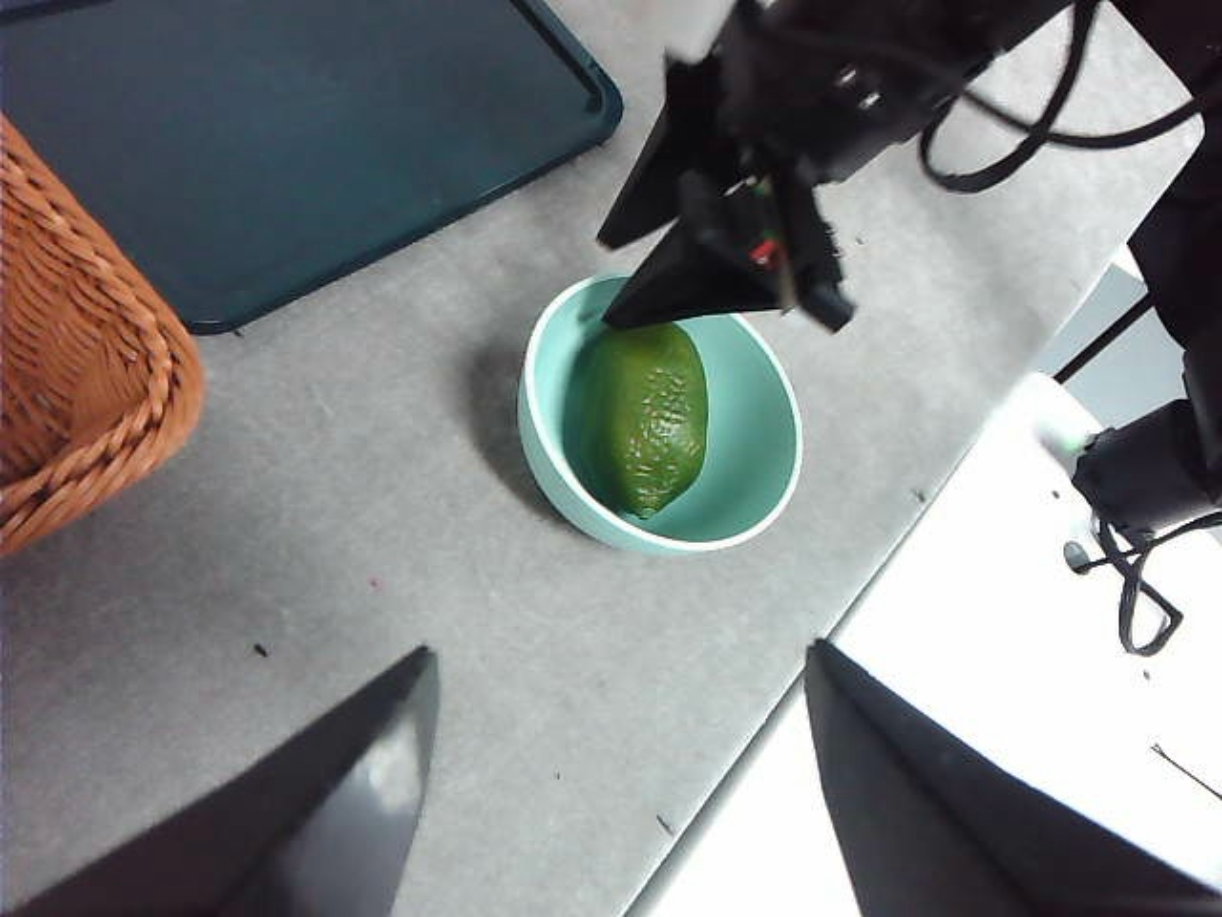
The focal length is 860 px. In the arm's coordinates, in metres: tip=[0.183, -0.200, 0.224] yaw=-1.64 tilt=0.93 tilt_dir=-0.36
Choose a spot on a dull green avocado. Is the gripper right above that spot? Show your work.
Dull green avocado: at (642, 419)
Going straight down, the gripper lands at: (406, 833)
Gap right in the image ≈ 0.067 m
Gap up in the image ≈ 0.149 m
Image right, in the arm's axes = (cos(yaw), sin(yaw)) = (cos(-1.64), sin(-1.64)) = (-0.069, -0.998)
Image up, in the arm's axes = (-sin(yaw), cos(yaw)) = (0.998, -0.069)
Move = gap right × image right + gap up × image up = 0.067 × (-0.069, -0.998) + 0.149 × (0.998, -0.069) = (0.144, -0.077) m
New position = tip + move = (0.183, -0.200) + (0.144, -0.077) = (0.327, -0.277) m
Distance to move = √(0.144² + (-0.077)²) = 0.163 m
Lined up (within 0.02 m)? 0.163 ≥ 0.02, so no
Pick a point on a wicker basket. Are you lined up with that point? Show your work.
Wicker basket: at (100, 363)
Going straight down, the gripper lands at: (406, 833)
Gap right in the image ≈ -0.117 m
Gap up in the image ≈ 0.123 m
Image right, in the arm's axes = (cos(yaw), sin(yaw)) = (cos(-1.64), sin(-1.64)) = (-0.069, -0.998)
Image up, in the arm's axes = (-sin(yaw), cos(yaw)) = (0.998, -0.069)
Move = gap right × image right + gap up × image up = -0.117 × (-0.069, -0.998) + 0.123 × (0.998, -0.069) = (0.131, 0.108) m
New position = tip + move = (0.183, -0.200) + (0.131, 0.108) = (0.314, -0.092) m
Distance to move = √(0.131² + 0.108²) = 0.170 m
Lined up (within 0.02 m)? 0.170 ≥ 0.02, so no
